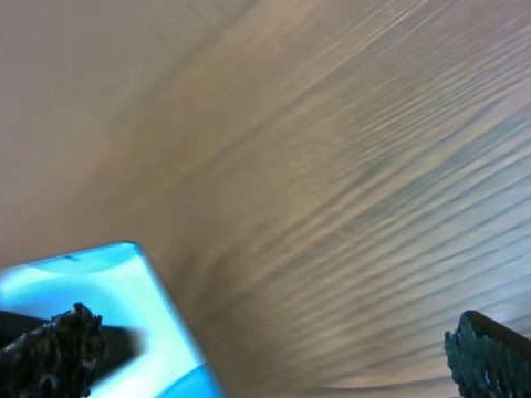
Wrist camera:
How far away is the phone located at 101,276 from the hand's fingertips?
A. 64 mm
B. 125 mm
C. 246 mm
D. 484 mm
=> B. 125 mm
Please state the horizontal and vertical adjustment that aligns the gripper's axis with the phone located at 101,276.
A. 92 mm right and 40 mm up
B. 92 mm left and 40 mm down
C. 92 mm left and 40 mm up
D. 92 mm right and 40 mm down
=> B. 92 mm left and 40 mm down
